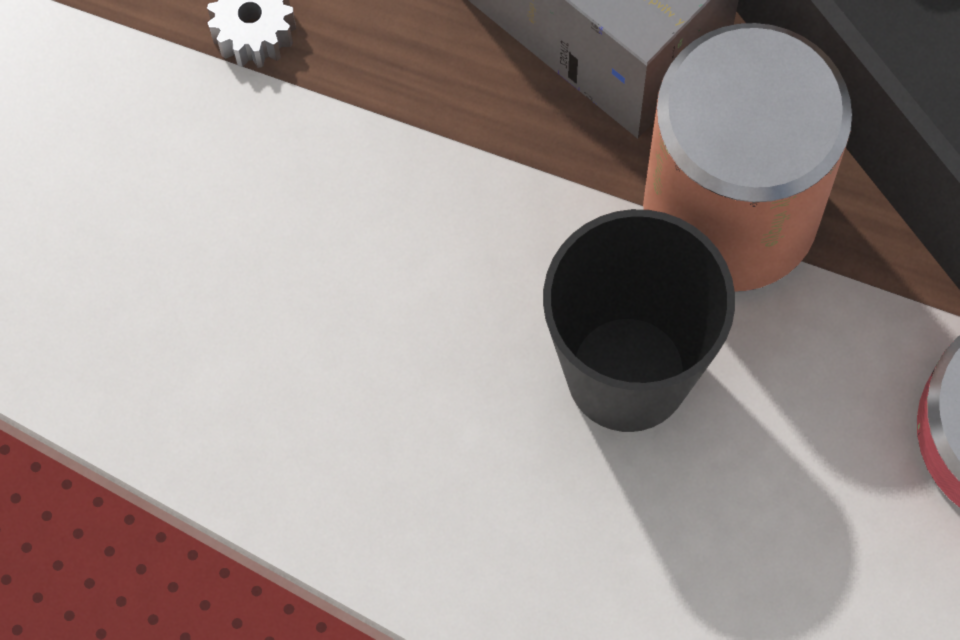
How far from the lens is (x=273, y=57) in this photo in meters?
1.02

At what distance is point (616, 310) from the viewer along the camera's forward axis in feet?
3.19

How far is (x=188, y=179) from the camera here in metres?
1.01

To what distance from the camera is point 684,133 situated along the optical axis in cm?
89.3

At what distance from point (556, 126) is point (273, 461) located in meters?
0.19

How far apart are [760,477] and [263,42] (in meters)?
0.28

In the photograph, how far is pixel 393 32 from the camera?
1.03m

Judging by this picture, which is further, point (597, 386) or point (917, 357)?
point (917, 357)

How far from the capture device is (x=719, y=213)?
0.91 m

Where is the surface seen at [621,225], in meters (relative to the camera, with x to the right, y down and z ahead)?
(0.054, -0.036, 0.906)

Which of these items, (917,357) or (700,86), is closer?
(700,86)

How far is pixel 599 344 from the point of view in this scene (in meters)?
0.98

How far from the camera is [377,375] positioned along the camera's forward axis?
97.9cm

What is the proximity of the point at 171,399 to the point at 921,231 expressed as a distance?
1.050ft

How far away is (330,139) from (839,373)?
238 millimetres

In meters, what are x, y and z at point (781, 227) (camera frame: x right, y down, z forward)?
(0.117, -0.036, 0.919)
